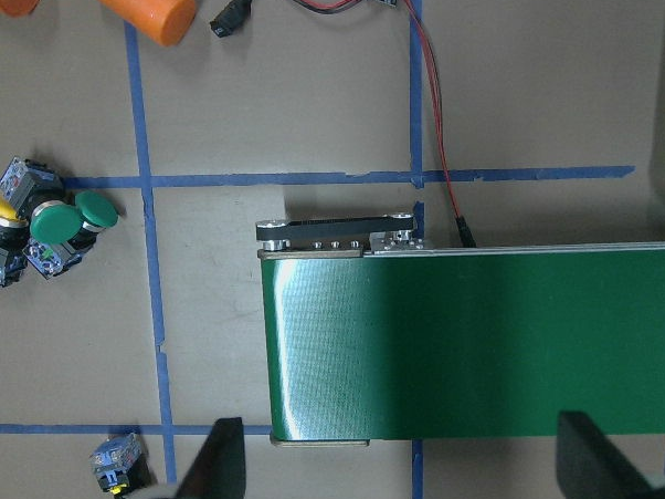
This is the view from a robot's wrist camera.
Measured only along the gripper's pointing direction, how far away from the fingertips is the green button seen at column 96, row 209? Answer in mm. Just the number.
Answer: 284
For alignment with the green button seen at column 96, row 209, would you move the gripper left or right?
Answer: left
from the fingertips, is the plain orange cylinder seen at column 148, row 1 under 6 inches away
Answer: no
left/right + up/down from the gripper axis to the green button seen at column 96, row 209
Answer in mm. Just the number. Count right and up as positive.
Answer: (-235, 55)
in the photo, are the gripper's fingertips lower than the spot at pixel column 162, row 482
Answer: no
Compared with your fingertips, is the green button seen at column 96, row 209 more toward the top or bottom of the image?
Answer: top
